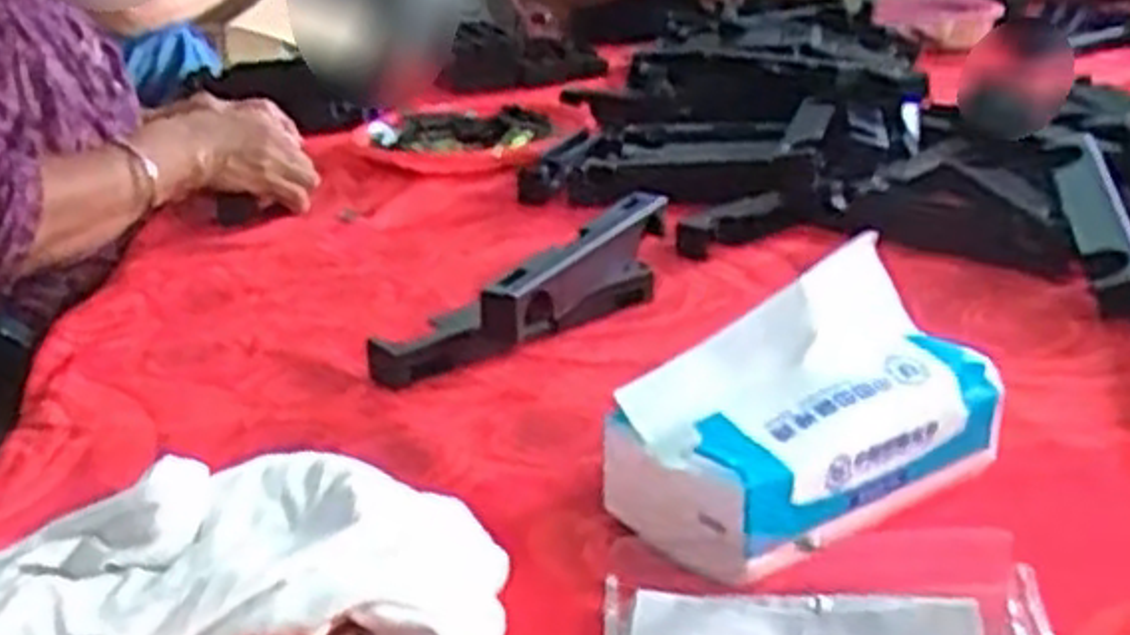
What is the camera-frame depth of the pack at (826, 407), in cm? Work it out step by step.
Edge pixels: (650, 547), (966, 345)
True size across the line of sight ≈ 16.3 cm
Size in pixels = sqrt((966 - 650)^2 + (547 - 345)^2) = 375 px
Focal length ≈ 1280 px
Depth = focal length * true size / size in pixels = 1280 * 16.3 / 375 = 55.6 cm
